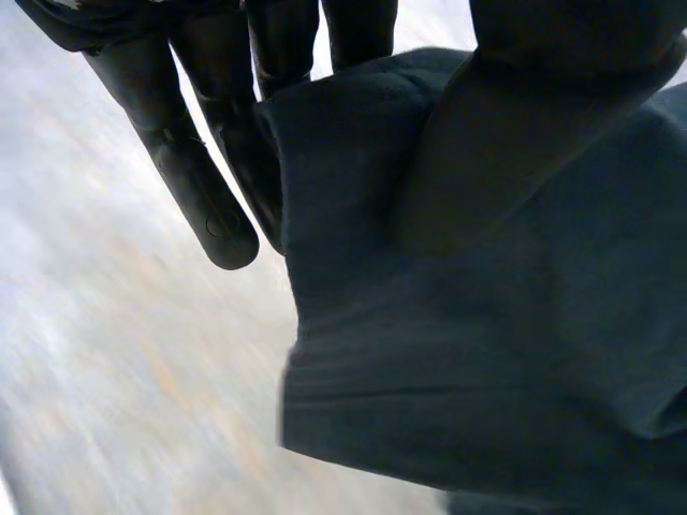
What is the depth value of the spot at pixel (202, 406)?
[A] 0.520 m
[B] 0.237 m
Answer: A
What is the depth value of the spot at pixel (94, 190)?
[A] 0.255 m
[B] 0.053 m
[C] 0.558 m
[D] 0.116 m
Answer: C
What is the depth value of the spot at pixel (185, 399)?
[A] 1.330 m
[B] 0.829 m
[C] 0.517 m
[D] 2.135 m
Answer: C
